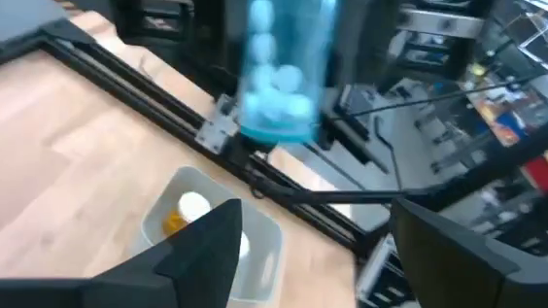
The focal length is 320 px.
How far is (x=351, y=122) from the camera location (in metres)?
0.982

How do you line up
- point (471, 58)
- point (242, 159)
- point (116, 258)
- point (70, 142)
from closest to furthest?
point (471, 58)
point (116, 258)
point (70, 142)
point (242, 159)

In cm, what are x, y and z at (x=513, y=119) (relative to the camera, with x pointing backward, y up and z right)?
(-417.7, 48.9, 333.2)

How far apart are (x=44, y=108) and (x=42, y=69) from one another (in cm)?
8.1

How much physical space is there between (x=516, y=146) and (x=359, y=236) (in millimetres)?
367

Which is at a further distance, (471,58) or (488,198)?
(488,198)

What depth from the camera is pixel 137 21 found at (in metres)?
0.164

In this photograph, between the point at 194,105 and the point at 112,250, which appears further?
the point at 194,105

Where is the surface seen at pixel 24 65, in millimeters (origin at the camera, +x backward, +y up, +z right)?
(-487, 132, -372)

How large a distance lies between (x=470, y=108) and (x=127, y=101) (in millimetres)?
5359

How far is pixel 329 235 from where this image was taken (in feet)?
2.309

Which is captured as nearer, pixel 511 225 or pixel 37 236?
pixel 37 236

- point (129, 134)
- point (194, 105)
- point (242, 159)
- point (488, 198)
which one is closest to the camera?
point (129, 134)

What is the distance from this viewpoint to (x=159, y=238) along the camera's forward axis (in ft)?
1.467

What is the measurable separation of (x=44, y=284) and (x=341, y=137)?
3.171ft

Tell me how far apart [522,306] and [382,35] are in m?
0.116

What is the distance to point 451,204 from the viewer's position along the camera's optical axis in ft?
1.912

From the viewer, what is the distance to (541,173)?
125.29 inches

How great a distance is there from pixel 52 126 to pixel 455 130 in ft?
17.310

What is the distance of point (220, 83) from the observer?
742mm

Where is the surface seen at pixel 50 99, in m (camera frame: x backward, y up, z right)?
(-0.480, 0.081, -0.331)

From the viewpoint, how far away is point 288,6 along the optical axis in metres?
0.087

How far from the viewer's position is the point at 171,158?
55.6 cm
